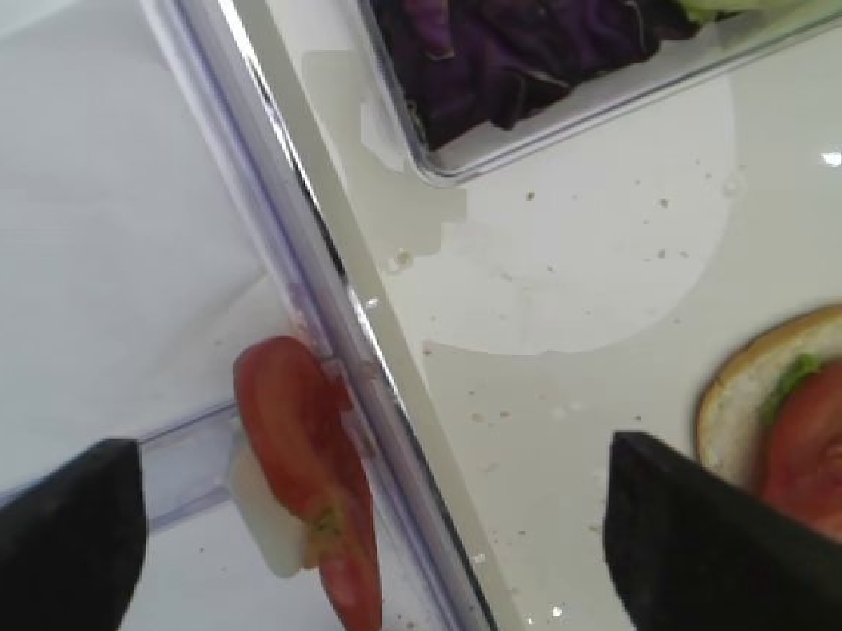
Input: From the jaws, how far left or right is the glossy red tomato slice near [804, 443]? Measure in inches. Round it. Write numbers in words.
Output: Right by six inches
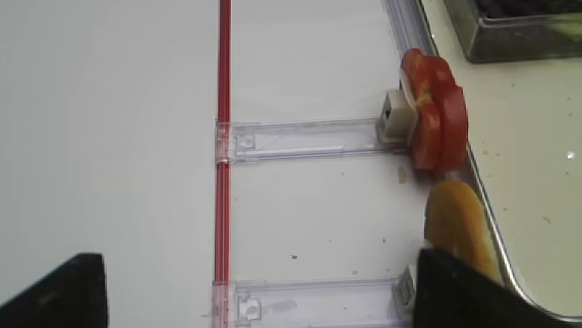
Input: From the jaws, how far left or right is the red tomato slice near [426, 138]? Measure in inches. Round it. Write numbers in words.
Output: Right by five inches
